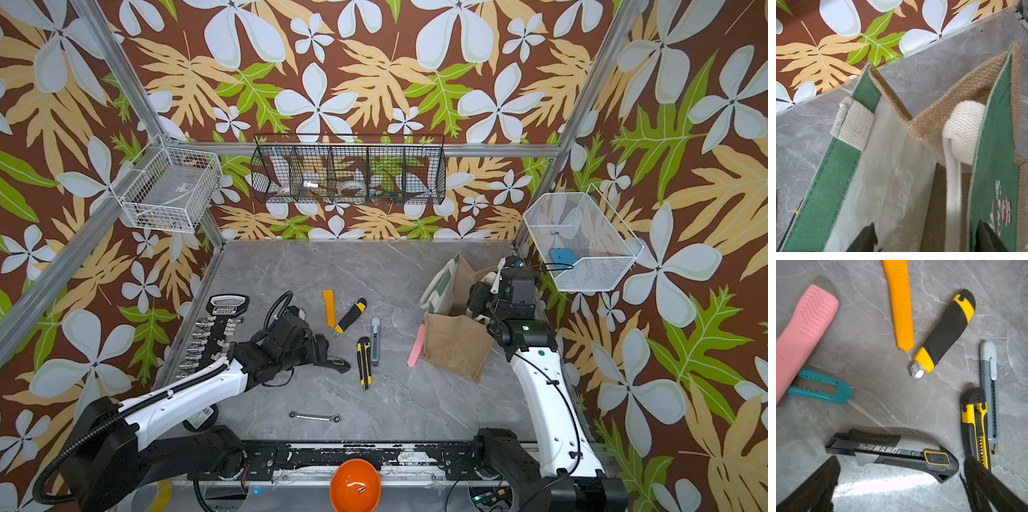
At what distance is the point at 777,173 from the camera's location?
51.6 centimetres

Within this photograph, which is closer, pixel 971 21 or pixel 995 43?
pixel 995 43

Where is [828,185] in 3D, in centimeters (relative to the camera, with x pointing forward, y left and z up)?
(15.8, 6.0, -4.5)

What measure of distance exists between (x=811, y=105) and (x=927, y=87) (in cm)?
36.1

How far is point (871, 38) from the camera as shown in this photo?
19.69 inches

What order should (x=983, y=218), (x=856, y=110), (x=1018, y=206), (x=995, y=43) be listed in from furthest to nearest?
(x=995, y=43) > (x=1018, y=206) > (x=856, y=110) > (x=983, y=218)

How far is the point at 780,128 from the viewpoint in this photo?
59.4cm

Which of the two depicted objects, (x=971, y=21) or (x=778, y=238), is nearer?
(x=778, y=238)

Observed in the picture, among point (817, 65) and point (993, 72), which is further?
point (817, 65)

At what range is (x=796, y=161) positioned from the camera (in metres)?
0.508

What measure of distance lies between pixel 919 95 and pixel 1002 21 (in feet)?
0.872

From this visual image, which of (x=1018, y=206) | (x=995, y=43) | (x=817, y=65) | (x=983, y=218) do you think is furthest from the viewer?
(x=817, y=65)

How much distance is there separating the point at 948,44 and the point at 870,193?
41.4cm

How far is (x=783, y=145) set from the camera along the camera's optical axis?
55.4cm

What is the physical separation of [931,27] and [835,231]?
48.7cm

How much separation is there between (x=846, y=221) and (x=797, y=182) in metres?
0.379

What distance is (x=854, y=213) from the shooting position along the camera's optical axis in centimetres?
16.8

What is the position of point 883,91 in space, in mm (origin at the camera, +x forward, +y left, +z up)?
(183, 17, 31)

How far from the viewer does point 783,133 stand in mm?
579

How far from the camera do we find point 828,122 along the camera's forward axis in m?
0.522

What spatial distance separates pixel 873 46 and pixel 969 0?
0.266 m

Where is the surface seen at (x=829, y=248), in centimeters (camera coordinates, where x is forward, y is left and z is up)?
(15.4, 5.7, -9.3)

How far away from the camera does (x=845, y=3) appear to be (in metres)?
0.426
